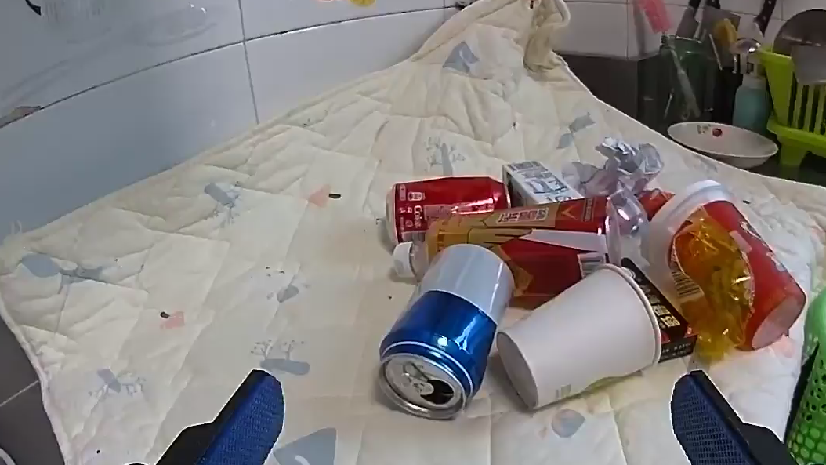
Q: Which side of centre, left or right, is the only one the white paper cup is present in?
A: Right
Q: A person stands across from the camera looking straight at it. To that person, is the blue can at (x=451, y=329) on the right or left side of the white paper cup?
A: Right
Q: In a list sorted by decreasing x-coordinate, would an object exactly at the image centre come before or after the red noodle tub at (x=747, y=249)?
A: After
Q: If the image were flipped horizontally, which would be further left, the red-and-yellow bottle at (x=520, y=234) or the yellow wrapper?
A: The yellow wrapper
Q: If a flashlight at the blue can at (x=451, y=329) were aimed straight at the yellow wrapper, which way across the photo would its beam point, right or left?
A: Right
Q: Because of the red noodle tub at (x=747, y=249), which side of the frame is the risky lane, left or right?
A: Right
